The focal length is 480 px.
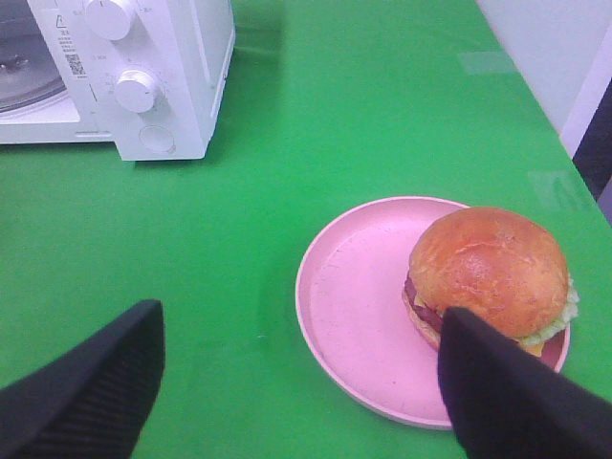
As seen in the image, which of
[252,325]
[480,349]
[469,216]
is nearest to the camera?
[480,349]

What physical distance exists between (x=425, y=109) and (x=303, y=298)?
31.1 cm

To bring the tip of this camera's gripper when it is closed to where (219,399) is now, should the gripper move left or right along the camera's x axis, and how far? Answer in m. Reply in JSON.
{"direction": "left", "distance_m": 0.063}

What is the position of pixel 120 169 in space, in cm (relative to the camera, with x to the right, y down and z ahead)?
(-20.7, -4.7, 53.3)

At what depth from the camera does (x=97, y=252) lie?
1.485ft

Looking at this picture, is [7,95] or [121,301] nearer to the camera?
[121,301]

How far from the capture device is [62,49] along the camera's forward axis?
42.8cm

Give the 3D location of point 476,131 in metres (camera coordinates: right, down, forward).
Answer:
(0.194, -0.092, 0.548)

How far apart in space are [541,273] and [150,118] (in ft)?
1.23

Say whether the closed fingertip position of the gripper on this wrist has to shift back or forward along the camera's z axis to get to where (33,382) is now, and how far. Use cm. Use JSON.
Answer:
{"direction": "back", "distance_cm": 4.2}

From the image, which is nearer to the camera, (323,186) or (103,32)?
(103,32)

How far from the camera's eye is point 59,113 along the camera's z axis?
21.33 inches

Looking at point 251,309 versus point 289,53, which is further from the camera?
point 289,53

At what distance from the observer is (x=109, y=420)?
0.09m

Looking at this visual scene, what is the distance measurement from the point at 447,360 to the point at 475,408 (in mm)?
16

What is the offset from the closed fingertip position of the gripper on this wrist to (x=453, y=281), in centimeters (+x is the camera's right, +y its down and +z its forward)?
(9.1, 1.2, 17.6)

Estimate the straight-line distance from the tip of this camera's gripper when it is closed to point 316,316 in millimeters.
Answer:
271

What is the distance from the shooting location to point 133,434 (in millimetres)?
101

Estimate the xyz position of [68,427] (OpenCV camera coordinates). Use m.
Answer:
(-0.035, 0.031, 0.070)

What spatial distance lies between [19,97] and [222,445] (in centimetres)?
46.3

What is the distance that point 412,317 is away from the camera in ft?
1.15

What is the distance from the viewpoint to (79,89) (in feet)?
1.50

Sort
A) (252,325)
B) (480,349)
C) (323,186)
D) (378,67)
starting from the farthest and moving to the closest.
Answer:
1. (378,67)
2. (323,186)
3. (252,325)
4. (480,349)

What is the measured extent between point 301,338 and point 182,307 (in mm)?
106

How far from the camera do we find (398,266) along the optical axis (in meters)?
0.42

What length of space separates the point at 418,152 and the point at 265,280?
0.755 feet

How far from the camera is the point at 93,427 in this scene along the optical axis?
80 mm
